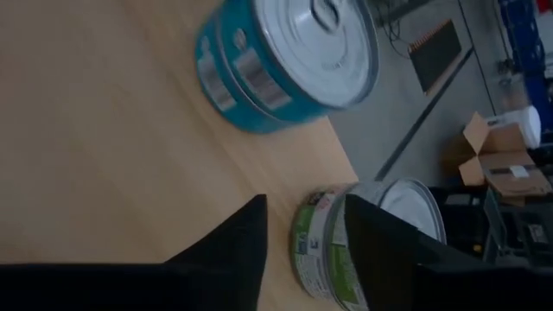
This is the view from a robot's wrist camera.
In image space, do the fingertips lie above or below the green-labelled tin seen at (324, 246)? above
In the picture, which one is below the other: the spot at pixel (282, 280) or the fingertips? the spot at pixel (282, 280)
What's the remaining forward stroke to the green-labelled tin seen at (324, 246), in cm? 3.5
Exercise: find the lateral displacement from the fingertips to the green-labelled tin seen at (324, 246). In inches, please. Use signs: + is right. 0.6
